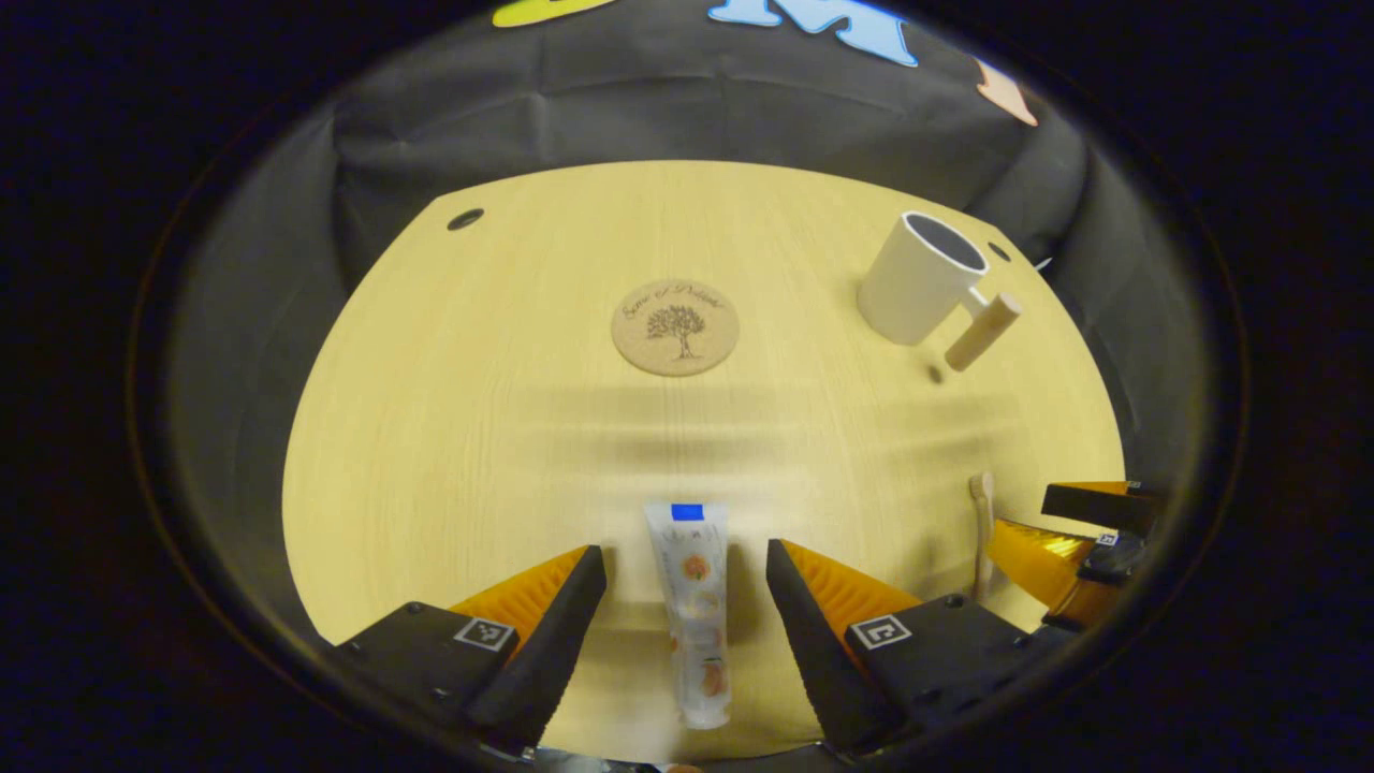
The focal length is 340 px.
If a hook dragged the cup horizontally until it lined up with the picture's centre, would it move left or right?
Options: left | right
left
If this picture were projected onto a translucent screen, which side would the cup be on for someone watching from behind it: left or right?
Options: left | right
left
